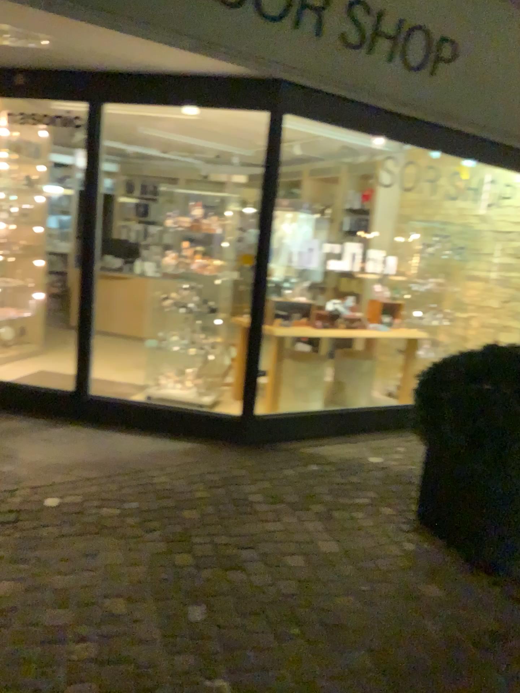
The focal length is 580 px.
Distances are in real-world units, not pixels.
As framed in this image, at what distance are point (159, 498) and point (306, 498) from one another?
2.62 feet

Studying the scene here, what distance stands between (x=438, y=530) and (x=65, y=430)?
241cm

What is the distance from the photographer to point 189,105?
12.3 feet

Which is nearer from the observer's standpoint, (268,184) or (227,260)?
(268,184)

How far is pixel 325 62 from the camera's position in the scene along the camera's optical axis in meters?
3.63

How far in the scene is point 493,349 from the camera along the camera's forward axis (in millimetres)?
2781

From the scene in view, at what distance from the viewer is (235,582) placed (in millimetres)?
2383

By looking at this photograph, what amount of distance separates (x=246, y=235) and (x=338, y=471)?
2237mm

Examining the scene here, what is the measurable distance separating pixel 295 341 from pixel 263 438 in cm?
107

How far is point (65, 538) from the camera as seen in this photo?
2561mm

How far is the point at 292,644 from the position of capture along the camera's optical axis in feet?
6.77

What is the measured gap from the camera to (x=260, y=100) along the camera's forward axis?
365cm

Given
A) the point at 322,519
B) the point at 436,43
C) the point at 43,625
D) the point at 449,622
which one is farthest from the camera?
the point at 436,43

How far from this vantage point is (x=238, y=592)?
2.32 meters

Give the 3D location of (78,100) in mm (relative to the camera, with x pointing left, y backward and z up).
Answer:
(1217, -3918, 1611)

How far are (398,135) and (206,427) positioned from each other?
8.08 ft

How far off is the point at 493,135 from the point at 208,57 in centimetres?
242

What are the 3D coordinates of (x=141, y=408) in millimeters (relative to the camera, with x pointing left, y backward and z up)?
(858, -4219, -508)

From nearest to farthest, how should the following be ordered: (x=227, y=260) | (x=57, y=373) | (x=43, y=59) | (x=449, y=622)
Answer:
(x=449, y=622)
(x=43, y=59)
(x=57, y=373)
(x=227, y=260)

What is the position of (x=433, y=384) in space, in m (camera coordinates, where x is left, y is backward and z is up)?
(-0.85, -2.84, -0.22)

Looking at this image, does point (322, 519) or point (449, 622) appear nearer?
point (449, 622)

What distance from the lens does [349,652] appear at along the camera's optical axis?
2053 mm
